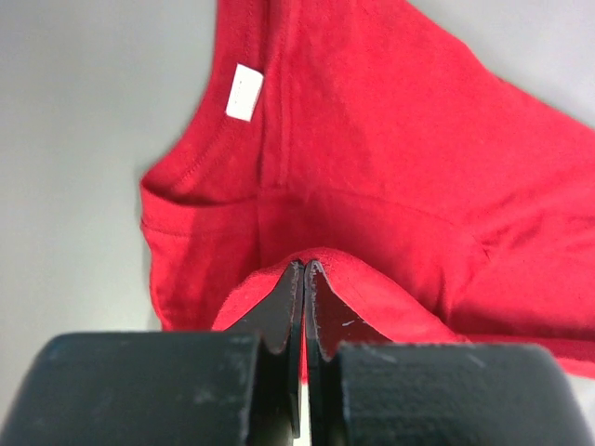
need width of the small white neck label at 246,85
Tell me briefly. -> About 15 mm, judging by the image.
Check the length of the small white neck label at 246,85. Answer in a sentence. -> It's about 26 mm long.
